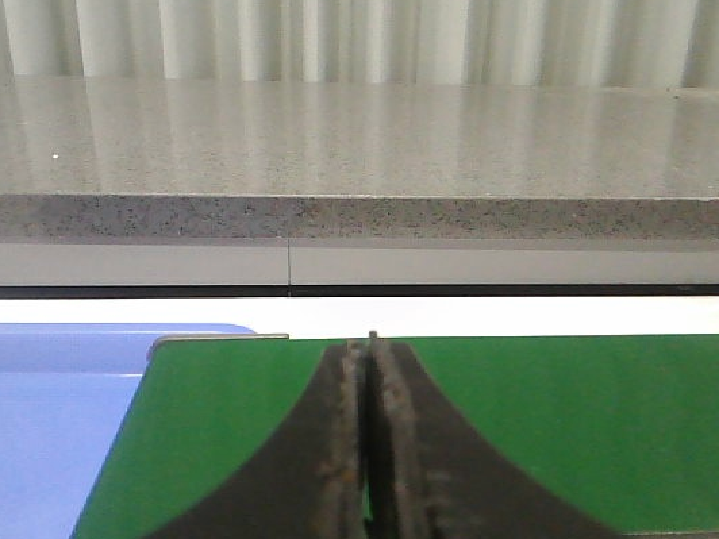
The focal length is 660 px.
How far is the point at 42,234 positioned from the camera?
55.9 cm

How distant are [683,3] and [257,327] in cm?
86.0

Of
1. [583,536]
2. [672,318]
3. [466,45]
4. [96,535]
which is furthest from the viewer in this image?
[466,45]

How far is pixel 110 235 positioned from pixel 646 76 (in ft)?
2.915

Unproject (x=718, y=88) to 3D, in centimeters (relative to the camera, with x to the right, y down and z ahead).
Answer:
(58.8, -29.7, 107.9)

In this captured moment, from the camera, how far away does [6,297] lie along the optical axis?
0.586 meters

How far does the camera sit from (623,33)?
41.17 inches

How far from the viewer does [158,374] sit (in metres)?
0.358

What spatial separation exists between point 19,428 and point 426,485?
41.8cm

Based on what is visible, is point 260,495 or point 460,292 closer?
point 260,495

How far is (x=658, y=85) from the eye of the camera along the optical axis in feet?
3.468

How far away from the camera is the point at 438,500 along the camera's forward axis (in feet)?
0.228

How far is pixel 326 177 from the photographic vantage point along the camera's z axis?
604 millimetres

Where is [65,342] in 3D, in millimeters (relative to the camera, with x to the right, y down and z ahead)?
(-204, 50, 468)

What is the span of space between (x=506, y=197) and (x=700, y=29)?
71.3 centimetres

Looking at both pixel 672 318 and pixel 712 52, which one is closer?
pixel 672 318

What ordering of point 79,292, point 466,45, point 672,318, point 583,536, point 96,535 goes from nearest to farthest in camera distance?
point 583,536 < point 96,535 < point 672,318 < point 79,292 < point 466,45

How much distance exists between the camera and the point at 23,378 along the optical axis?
46.7 centimetres

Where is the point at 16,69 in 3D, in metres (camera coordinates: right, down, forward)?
(-0.558, -0.326, 1.076)

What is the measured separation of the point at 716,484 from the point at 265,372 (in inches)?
8.63

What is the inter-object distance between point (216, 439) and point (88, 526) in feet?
0.212

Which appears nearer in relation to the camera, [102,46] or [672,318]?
[672,318]

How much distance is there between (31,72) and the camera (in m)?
1.085
